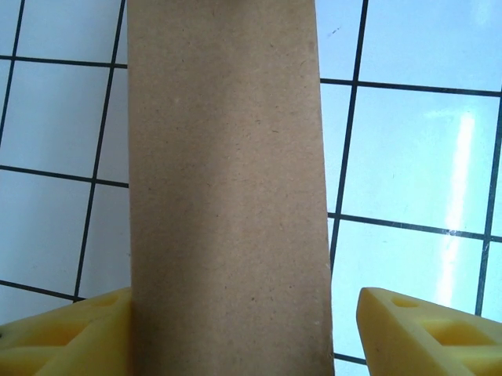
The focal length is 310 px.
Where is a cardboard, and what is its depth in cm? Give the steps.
Location: (230, 258)
Edge pixels: (130, 189), (324, 186)
Size in pixels = √((324 - 130)² + (189 - 186)²) = 194 px
Actual size ≈ 5.0 cm
Distance from the camera = focal length × actual size / size in pixels = 310 × 5.0 / 194 = 8.0 cm
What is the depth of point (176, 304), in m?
0.08
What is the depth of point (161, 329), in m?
0.08
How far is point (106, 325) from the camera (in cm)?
6.9
